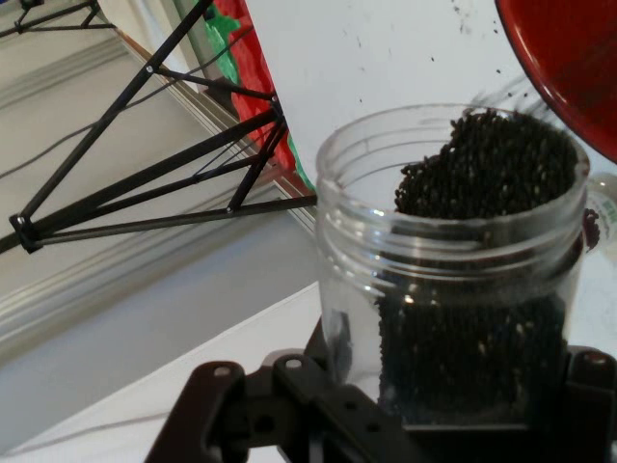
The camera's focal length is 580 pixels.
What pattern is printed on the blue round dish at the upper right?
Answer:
The round dish at the upper right is red, not blue, and no printed pattern is visible on it.
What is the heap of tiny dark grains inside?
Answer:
A clear, open jar
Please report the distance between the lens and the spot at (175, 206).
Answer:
1196 mm
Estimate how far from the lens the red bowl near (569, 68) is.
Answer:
238 mm
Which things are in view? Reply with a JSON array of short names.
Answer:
["clear jar", "small black grains", "red bowl", "black gripper", "white table", "black metal frame", "red and green material", "clear container at the right edge"]
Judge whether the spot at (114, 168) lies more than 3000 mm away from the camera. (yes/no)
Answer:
no
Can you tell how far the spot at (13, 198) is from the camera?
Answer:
1633 mm
